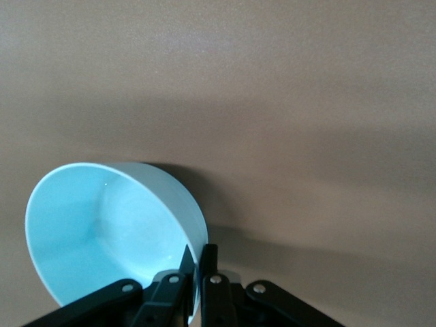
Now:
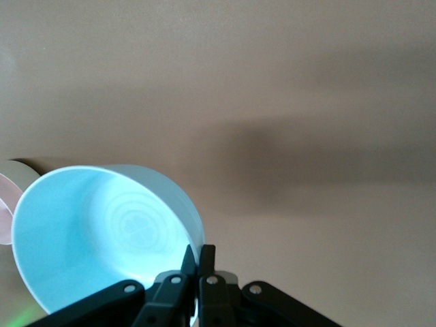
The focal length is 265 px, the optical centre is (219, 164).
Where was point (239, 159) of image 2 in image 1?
out of view
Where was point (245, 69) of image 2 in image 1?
out of view
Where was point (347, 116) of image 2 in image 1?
[34, 120]
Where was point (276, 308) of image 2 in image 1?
on the gripper
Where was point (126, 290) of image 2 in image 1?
on the gripper
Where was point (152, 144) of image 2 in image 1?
out of view
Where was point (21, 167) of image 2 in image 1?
out of view
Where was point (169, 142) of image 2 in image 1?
out of view
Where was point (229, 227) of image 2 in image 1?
out of view
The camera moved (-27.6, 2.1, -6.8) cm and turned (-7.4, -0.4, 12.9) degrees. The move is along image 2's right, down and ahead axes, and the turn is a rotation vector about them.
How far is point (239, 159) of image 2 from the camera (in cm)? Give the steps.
In image 1: out of view, so can't triangulate
Depth ~ 31.3 cm
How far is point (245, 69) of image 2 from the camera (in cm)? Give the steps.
In image 1: out of view, so can't triangulate
Depth ~ 26.7 cm
